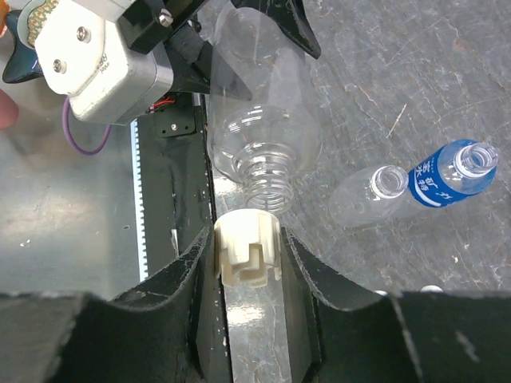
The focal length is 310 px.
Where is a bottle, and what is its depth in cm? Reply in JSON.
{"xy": [263, 135], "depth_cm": 16.7}
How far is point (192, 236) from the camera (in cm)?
50.4
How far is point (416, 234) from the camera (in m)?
0.470
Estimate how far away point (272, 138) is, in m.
0.168
